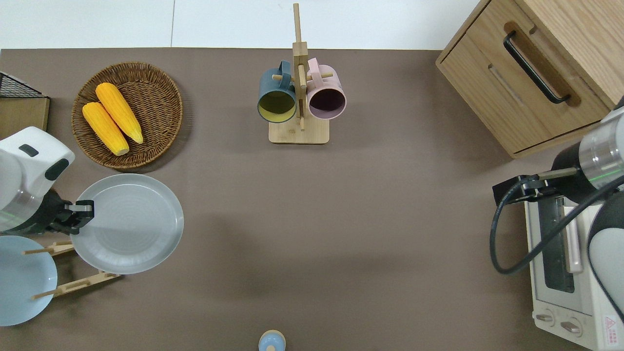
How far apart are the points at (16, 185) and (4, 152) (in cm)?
4.0
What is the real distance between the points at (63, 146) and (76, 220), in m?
0.164
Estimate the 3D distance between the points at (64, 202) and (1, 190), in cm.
12.7
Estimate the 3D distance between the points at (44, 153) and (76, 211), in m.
0.122
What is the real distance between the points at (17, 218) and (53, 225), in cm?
10.5
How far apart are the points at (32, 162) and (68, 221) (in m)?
0.170
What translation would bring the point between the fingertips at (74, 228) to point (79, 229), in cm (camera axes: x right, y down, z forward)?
1.6, 0.0, -1.1
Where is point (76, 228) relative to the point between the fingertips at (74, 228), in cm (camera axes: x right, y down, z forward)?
1.5, -0.2, -1.7
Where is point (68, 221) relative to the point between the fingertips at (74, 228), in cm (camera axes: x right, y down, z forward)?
2.2, -1.8, -4.4
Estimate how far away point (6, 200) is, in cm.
35.9
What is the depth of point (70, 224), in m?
0.530
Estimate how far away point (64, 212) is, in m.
0.475
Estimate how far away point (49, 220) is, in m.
0.447
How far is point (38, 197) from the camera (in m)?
0.403
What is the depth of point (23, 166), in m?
0.386
